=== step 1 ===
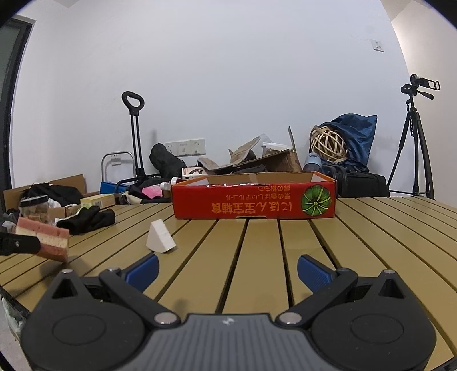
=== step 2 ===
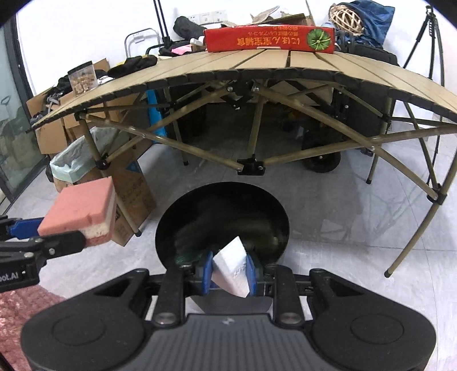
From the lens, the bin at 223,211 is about 43.2 cm away.
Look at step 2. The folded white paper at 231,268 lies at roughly 12.3 cm from the camera.
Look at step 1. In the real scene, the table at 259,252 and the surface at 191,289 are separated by 10.4 cm, point to point.
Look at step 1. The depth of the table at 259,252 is 25.7 cm.
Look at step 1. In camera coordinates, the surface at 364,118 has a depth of 79.2 cm.
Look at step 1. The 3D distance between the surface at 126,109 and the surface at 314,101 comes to 115.2 cm.
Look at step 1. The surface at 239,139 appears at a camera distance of 110.8 cm.
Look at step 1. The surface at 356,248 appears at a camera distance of 23.2 cm.
